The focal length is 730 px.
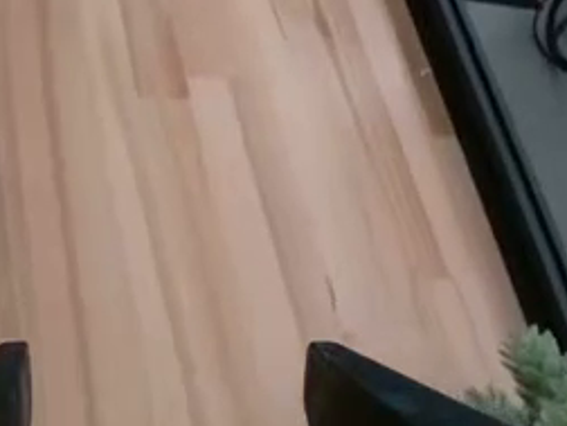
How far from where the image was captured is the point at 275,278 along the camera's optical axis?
0.312m

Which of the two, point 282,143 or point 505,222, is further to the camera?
point 505,222

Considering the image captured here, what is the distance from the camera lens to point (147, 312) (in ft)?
0.892

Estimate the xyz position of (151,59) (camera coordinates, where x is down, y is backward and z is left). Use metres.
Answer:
(-0.069, -0.326, 0.059)

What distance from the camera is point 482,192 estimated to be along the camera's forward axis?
40.0cm

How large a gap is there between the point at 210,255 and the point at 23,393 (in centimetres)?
21.1

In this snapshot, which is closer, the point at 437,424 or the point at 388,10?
the point at 437,424

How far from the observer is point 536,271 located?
0.380 meters

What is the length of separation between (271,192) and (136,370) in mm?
108

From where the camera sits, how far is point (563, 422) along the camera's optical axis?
21.4cm

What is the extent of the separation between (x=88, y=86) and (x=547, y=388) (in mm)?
200

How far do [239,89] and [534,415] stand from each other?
0.623 feet

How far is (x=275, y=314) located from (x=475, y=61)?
200 mm

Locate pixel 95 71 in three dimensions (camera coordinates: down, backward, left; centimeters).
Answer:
(-6.1, -30.5, 8.0)

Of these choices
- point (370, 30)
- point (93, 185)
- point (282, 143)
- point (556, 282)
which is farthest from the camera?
point (370, 30)

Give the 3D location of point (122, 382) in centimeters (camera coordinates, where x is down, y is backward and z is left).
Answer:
(6.1, -25.5, 5.7)

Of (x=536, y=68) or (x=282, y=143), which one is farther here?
(x=536, y=68)

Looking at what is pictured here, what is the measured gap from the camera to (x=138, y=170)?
0.972 ft

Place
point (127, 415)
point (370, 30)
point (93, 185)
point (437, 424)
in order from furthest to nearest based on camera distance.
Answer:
point (370, 30)
point (93, 185)
point (127, 415)
point (437, 424)

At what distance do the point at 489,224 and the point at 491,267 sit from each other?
0.080 ft

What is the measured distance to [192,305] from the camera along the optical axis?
284 millimetres

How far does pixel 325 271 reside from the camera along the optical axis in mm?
328

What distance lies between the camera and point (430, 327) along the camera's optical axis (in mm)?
347
